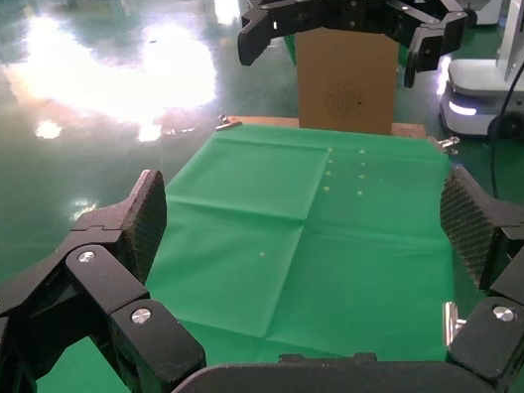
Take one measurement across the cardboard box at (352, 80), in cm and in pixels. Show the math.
Actual size ≈ 41.1 cm
Opposite edges: (298, 76), (395, 84)
Size in the image = √((395 - 298)² + (84 - 76)²) = 97 px
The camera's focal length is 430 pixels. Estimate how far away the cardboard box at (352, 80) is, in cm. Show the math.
Depth = focal length · actual size / size in the image = 430 · 41.1 / 97 = 182.2 cm
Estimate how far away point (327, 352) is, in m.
0.617
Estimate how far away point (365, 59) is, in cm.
175.9
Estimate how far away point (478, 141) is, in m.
2.430
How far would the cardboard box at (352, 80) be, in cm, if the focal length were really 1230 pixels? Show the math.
Depth = focal length · actual size / size in the image = 1230 · 41.1 / 97 = 521.2 cm
